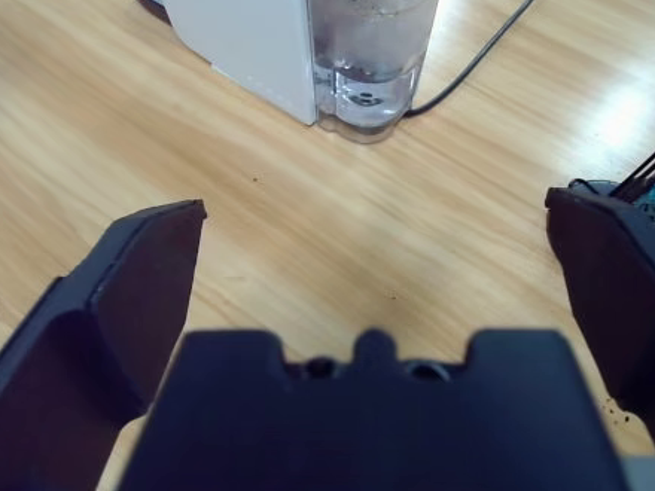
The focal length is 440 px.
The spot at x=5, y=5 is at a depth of 19.2 inches.
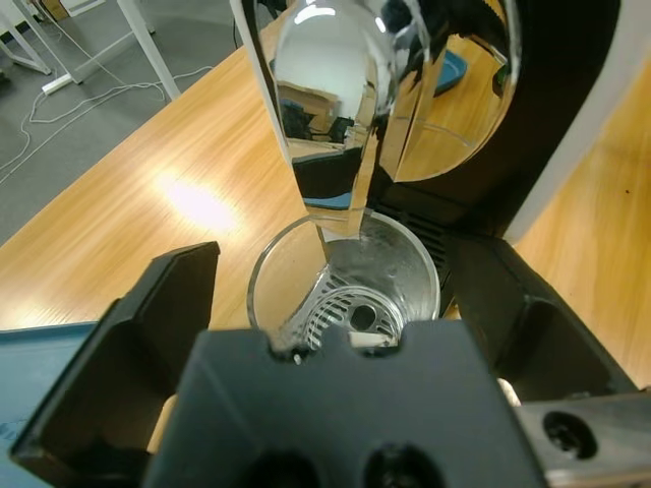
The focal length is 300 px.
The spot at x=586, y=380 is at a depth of 2.5 inches.
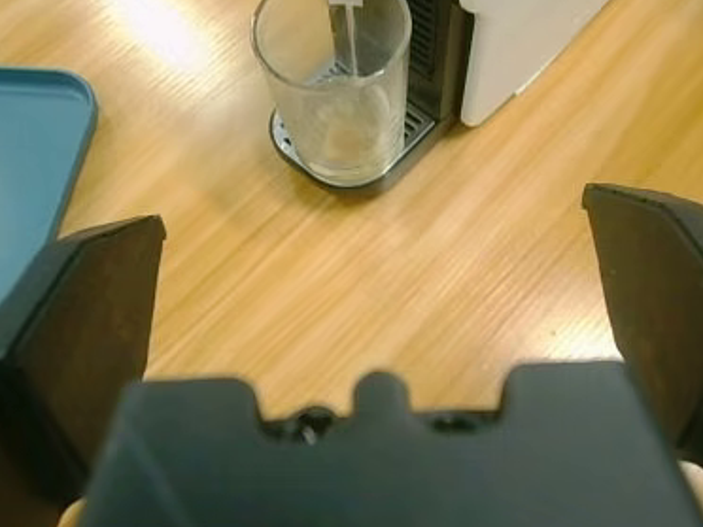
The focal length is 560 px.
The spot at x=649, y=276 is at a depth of 3.7 inches.
